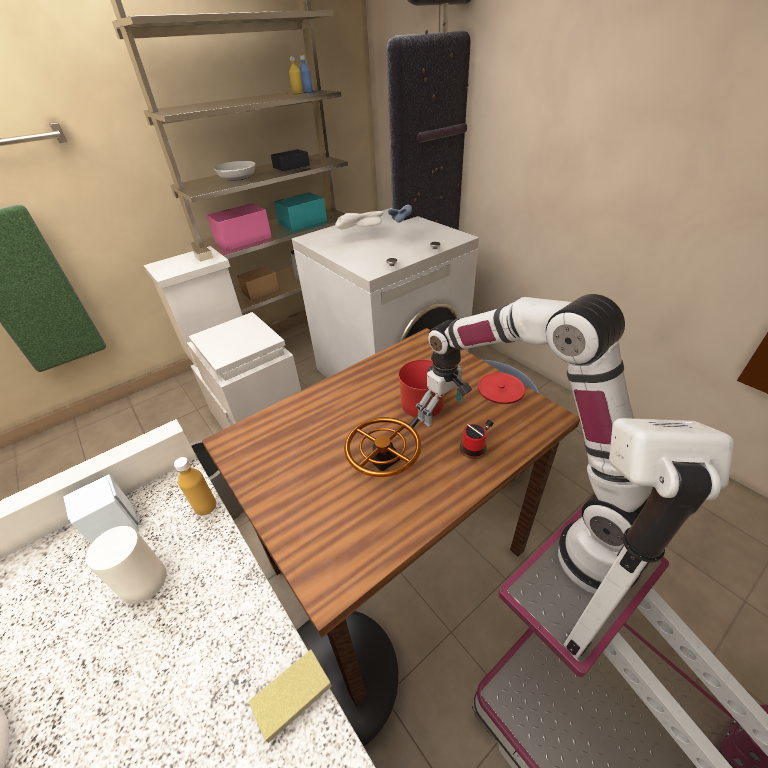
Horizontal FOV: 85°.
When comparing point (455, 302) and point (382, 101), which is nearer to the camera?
point (455, 302)

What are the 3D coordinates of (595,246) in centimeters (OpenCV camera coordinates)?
(105.6, -68.7, 208.0)

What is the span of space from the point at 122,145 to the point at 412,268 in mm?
1650

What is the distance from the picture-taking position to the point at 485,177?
241.2cm

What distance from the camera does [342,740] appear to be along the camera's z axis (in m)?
0.707

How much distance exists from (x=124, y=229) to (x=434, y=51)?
1889 millimetres

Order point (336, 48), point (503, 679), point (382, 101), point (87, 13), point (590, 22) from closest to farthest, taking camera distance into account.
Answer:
point (503, 679) → point (590, 22) → point (87, 13) → point (336, 48) → point (382, 101)

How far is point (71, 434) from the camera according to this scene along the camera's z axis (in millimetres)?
2523

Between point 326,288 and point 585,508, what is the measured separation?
173.4cm

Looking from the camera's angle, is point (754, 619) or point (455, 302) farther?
point (455, 302)

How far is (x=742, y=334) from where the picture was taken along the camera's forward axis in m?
1.750

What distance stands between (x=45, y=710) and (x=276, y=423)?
2.597 ft

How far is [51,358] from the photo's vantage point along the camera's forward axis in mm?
2296

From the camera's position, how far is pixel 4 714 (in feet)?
2.477

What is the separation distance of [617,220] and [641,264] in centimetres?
23.4

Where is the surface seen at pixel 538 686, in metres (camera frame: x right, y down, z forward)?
(0.463, 0.906, 1.248)

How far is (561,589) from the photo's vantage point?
0.915 meters

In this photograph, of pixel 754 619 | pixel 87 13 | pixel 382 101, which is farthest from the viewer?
pixel 382 101

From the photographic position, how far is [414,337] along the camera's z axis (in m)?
1.672

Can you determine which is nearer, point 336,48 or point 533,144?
point 533,144

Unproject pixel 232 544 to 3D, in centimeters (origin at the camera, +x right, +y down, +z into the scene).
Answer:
(-36.1, 38.3, 99.4)

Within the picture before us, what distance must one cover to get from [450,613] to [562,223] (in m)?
1.933

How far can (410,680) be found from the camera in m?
1.477
